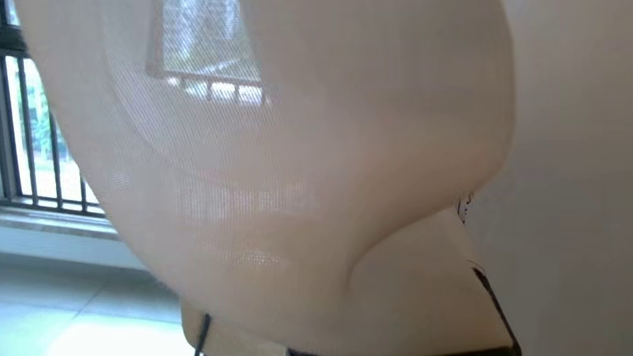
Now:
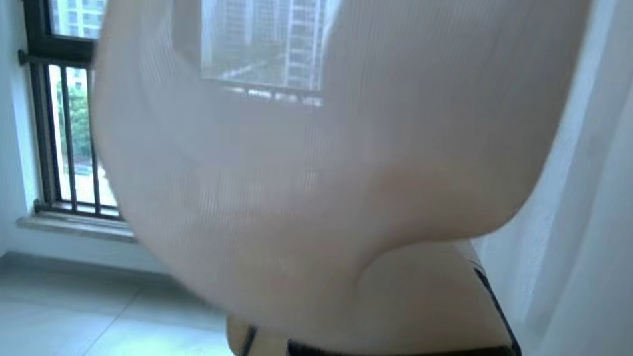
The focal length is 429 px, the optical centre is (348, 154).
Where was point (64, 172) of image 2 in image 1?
[24, 166]
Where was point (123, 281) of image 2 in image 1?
[87, 276]
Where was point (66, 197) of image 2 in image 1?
[27, 191]
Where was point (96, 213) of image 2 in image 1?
[58, 207]
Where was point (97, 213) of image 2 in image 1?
[59, 208]
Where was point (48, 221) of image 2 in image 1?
[7, 216]
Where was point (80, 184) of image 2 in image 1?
[41, 178]
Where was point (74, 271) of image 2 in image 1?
[36, 267]
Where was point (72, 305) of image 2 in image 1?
[34, 300]
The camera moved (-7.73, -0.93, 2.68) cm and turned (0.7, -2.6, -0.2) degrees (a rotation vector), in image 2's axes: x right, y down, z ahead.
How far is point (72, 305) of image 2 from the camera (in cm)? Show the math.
Same point in image 1: (34, 300)
Lens distortion: too large to triangulate
Depth: about 197.3 cm
